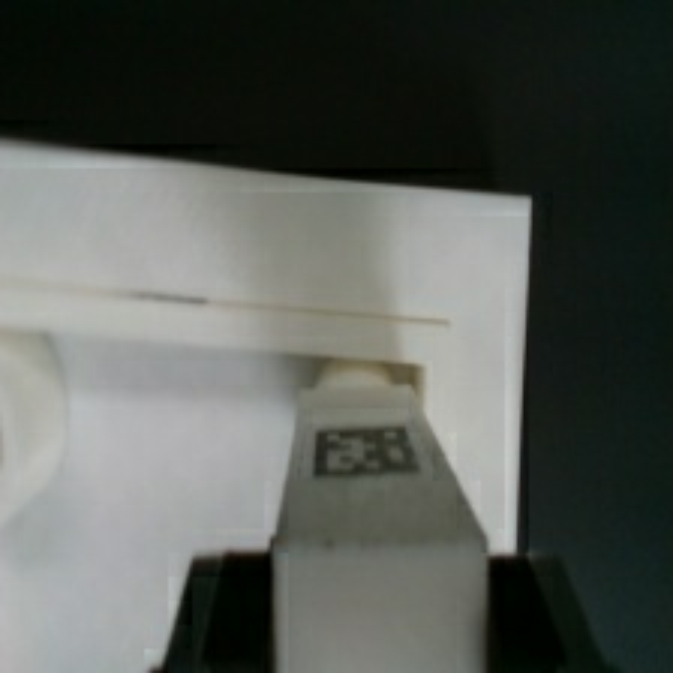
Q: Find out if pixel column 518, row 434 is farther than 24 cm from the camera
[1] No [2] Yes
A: [1] No
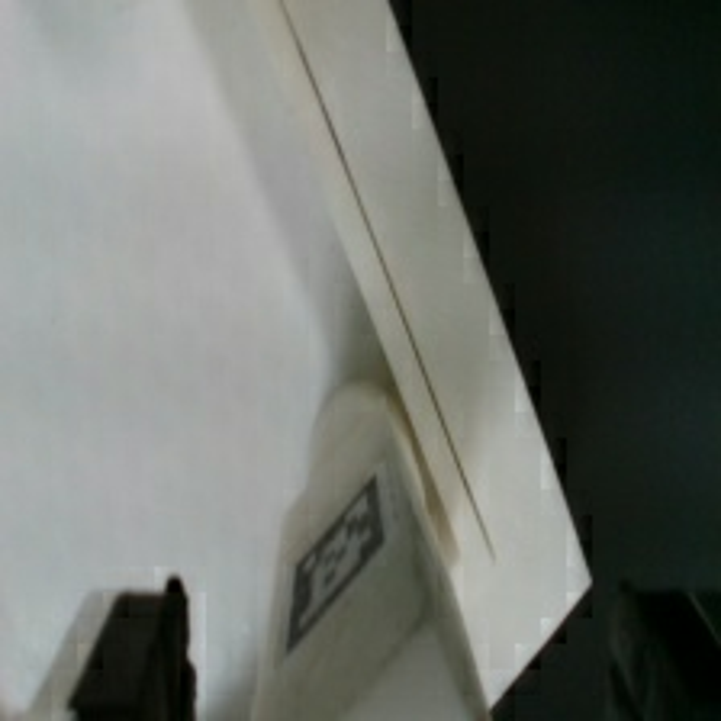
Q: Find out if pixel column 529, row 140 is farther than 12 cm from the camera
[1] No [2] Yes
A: [2] Yes
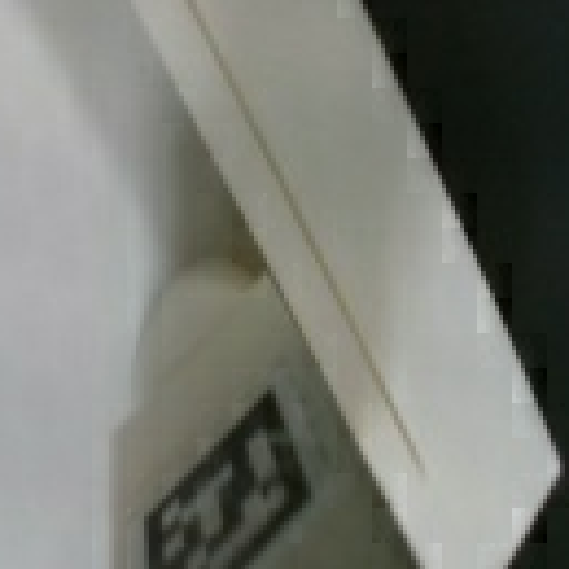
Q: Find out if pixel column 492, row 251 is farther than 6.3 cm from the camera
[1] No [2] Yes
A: [2] Yes
